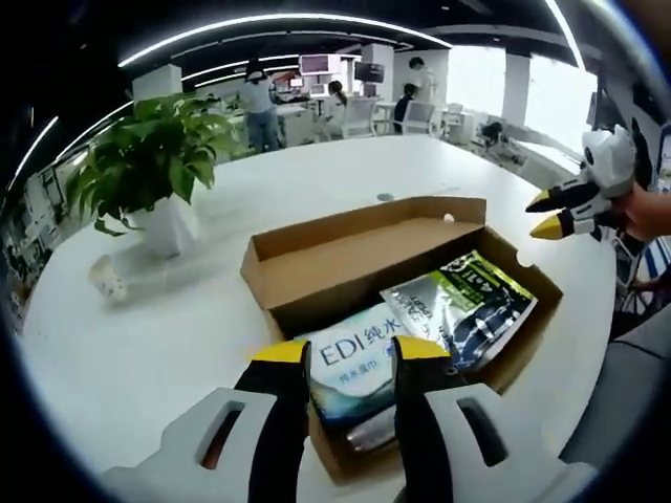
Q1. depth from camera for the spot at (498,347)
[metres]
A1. Depth: 0.158 metres.

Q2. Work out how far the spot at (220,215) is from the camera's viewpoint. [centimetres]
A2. Depth: 46.6 centimetres.

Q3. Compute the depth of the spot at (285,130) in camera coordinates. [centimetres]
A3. Approximately 268.3 centimetres.

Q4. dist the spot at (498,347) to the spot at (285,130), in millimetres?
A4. Approximately 3164 millimetres.

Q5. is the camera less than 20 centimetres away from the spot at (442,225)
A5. no

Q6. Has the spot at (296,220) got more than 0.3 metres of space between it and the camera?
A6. yes

